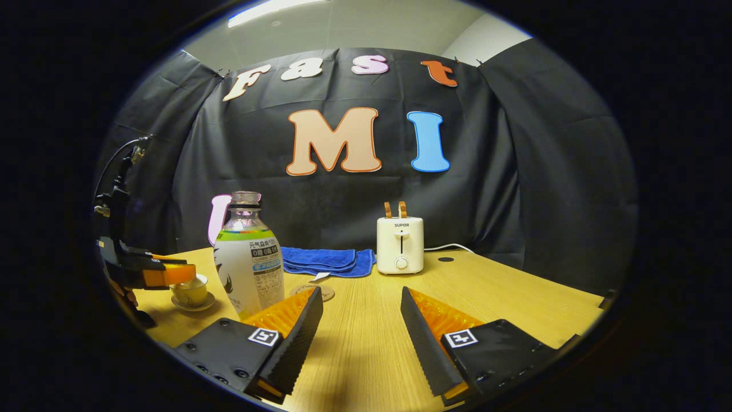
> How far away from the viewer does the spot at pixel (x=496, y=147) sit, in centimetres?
76.0 centimetres
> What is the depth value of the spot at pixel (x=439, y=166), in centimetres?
71.0 centimetres
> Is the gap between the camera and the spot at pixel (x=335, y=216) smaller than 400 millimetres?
No
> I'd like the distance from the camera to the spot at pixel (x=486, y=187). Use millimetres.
718 millimetres
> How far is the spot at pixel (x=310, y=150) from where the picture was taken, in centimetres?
66.5 centimetres
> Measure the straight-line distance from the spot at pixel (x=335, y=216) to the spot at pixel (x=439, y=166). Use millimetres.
487 millimetres
